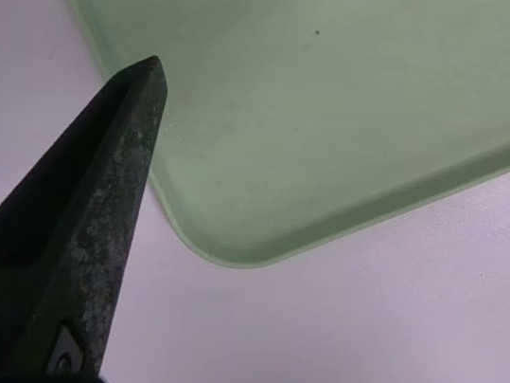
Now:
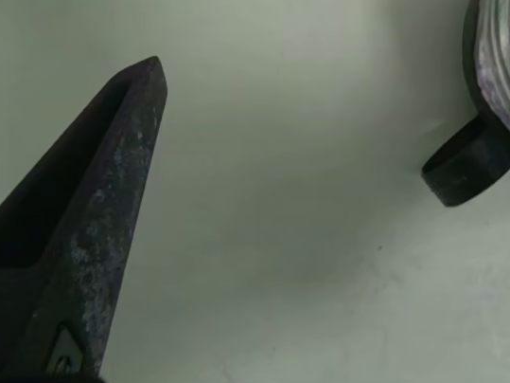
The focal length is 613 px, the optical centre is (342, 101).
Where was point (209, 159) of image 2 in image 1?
out of view
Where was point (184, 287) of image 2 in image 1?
out of view
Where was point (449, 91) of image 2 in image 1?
out of view
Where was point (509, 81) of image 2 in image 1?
out of view
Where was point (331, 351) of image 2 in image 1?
out of view
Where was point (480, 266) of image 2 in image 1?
out of view
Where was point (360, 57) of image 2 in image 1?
out of view
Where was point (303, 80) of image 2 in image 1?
out of view
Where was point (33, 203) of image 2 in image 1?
on the gripper
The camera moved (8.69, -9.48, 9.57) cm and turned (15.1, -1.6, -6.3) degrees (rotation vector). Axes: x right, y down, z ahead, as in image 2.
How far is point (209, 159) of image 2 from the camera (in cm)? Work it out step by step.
Same point in image 1: out of view, so can't triangulate
Depth ~ 18.0 cm
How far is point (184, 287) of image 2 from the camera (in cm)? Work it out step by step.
Same point in image 1: out of view, so can't triangulate
Depth ~ 17.7 cm
